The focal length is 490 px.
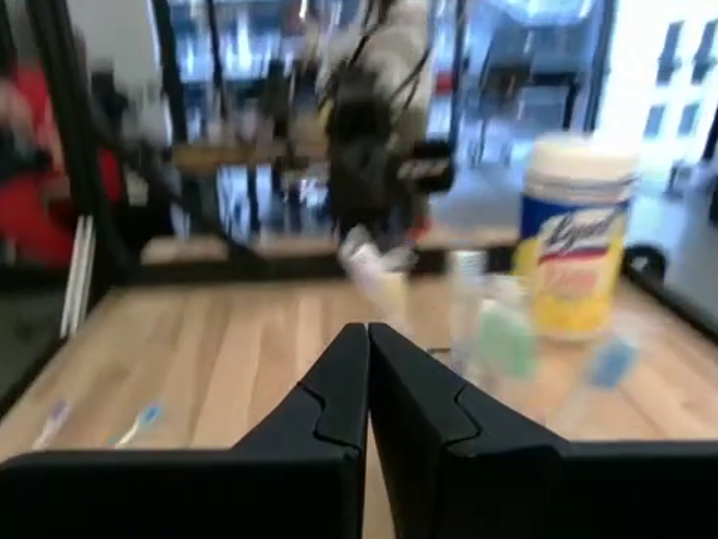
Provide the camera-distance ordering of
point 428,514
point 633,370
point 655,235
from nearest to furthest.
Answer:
1. point 428,514
2. point 633,370
3. point 655,235

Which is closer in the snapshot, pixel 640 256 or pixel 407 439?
pixel 407 439

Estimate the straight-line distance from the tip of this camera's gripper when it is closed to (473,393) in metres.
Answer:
0.038

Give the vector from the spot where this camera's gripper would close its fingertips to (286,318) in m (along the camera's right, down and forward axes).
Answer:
(-0.095, 0.043, 0.497)

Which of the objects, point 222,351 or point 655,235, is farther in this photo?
point 655,235

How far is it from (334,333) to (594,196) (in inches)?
12.14

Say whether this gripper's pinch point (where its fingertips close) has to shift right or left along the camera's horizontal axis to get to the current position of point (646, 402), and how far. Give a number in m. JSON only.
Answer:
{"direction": "right", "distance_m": 0.260}

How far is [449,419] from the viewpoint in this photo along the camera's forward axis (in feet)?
0.215

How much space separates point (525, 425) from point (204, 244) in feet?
2.564

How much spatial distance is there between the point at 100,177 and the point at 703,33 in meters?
5.336

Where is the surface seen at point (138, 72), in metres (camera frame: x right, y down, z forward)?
(-1.096, -0.977, 2.324)

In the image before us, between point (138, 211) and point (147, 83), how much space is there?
985 millimetres

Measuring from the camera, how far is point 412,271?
2.322 ft

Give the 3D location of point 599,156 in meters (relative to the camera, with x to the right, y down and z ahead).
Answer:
(0.228, -0.108, 0.475)

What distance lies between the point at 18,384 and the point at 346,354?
1.776 feet

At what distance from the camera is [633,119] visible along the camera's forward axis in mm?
4658

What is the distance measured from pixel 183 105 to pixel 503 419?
244.7 centimetres

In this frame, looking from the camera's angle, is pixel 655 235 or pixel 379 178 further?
pixel 655 235

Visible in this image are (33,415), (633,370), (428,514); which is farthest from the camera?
(633,370)

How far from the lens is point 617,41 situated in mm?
4439

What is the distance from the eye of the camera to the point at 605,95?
460.6 centimetres

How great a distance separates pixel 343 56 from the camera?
0.507 metres

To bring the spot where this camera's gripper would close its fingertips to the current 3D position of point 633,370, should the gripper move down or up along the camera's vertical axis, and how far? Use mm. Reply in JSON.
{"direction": "down", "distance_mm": 84}

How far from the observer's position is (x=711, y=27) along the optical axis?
169.28 inches

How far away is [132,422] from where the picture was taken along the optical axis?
436mm

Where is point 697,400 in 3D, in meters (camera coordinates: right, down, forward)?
(0.310, 0.120, 0.463)

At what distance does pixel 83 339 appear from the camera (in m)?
0.562
